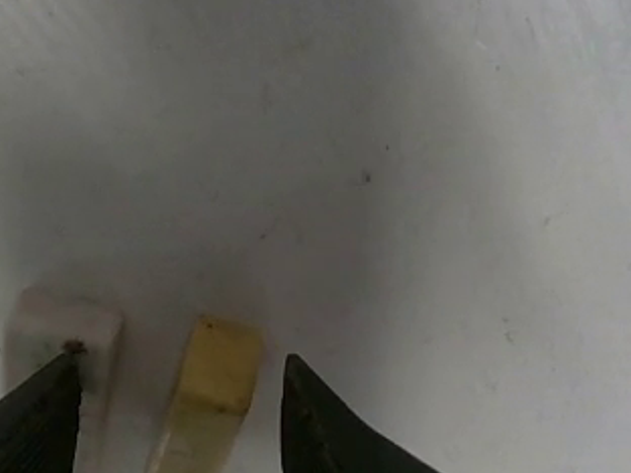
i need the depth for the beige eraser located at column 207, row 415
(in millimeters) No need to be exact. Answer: 134 millimeters
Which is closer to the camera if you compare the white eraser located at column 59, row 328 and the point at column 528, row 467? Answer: The white eraser located at column 59, row 328
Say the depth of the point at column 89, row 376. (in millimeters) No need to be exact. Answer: 144 millimeters
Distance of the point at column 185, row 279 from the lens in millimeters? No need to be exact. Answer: 144 millimeters
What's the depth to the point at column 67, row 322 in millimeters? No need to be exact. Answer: 143 millimeters
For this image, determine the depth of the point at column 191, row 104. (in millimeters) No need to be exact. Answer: 127 millimeters
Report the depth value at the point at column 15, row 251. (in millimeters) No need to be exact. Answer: 143 millimeters
